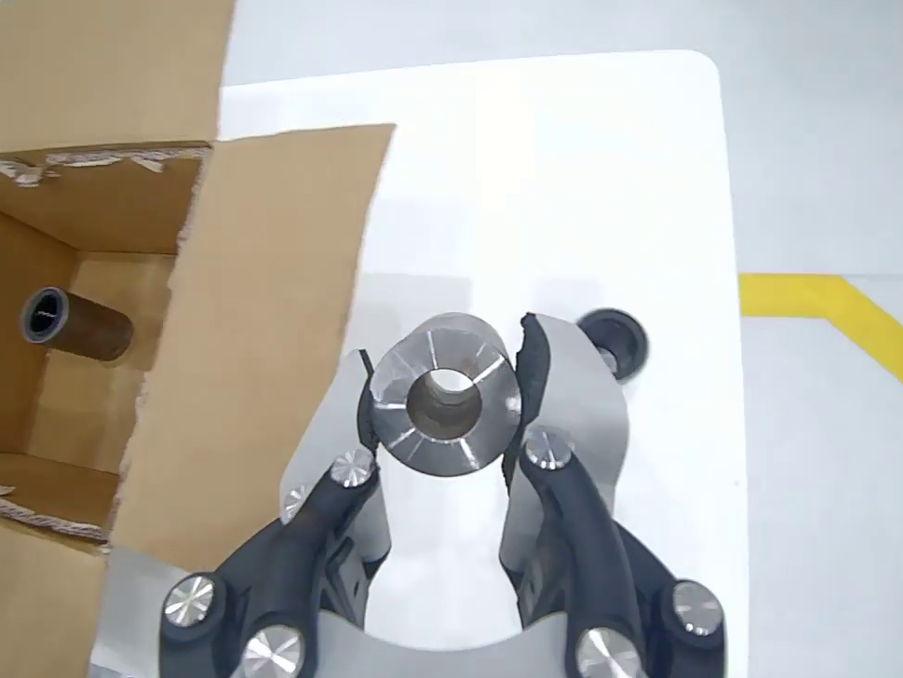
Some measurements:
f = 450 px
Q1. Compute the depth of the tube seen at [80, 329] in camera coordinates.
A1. 37.3 centimetres

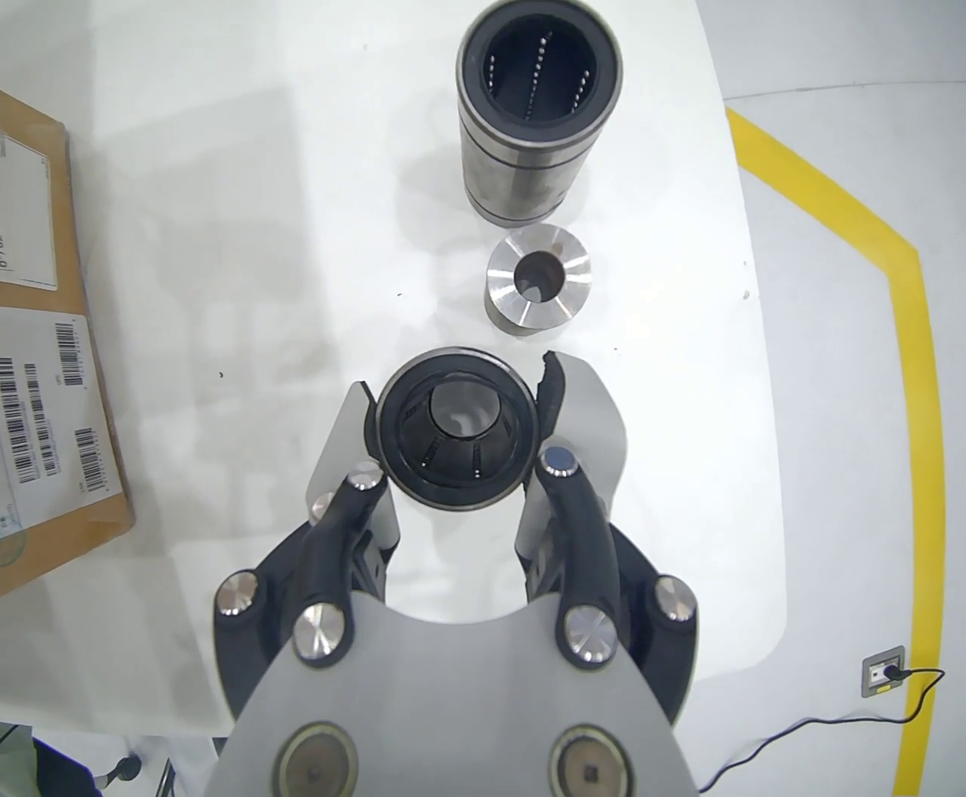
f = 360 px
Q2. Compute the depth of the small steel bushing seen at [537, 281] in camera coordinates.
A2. 13.5 centimetres

